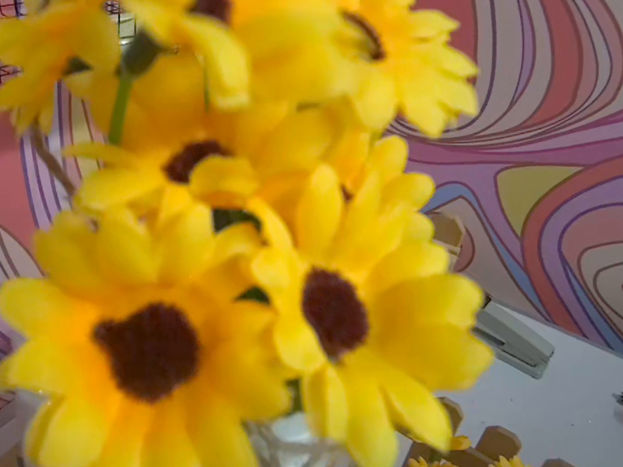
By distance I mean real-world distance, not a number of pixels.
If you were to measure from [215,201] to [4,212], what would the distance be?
47.8 centimetres

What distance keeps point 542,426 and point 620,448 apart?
71mm

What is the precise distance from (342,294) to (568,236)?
797 mm

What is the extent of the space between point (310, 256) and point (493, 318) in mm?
673

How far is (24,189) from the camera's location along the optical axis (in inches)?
17.88

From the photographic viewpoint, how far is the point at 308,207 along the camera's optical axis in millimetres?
69

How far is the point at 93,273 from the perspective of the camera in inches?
2.19

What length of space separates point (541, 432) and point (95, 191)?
653 mm

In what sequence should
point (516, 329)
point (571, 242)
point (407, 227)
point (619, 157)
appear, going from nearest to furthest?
point (407, 227)
point (516, 329)
point (619, 157)
point (571, 242)

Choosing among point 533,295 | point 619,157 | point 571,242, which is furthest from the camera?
point 533,295

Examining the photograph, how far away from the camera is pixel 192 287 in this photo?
0.061 meters

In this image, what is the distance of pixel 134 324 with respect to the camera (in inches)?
2.35

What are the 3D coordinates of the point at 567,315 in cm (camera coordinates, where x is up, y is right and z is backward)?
(-11.4, 34.5, -84.5)

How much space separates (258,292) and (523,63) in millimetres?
762

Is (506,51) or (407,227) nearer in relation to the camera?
(407,227)

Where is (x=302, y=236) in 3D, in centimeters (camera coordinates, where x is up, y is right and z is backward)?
(0.0, -0.2, -7.1)

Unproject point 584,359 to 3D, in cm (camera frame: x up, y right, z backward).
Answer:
(-15.0, 31.9, -73.5)

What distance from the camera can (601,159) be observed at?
75.2 cm

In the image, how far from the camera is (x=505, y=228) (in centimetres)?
83.8

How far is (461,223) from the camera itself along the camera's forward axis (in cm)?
86.6

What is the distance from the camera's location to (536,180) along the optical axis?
2.609 feet

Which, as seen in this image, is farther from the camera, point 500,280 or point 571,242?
point 500,280

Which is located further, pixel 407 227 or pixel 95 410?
pixel 407 227
